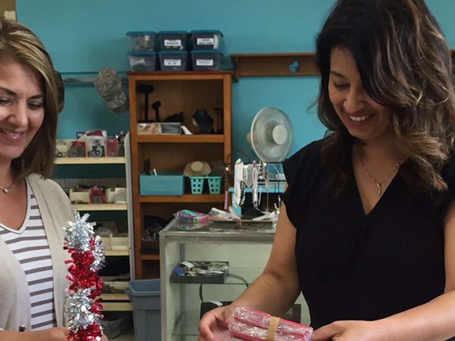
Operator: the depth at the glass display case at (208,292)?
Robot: 2.51 m
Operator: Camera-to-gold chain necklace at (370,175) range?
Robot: 1.34 m
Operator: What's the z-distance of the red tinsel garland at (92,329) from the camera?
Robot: 1.13 m
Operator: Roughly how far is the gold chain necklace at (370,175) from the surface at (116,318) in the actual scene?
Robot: 2.14 m
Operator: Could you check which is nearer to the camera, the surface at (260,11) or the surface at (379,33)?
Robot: The surface at (379,33)
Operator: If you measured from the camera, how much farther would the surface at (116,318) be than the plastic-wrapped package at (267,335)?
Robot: 2.18 m
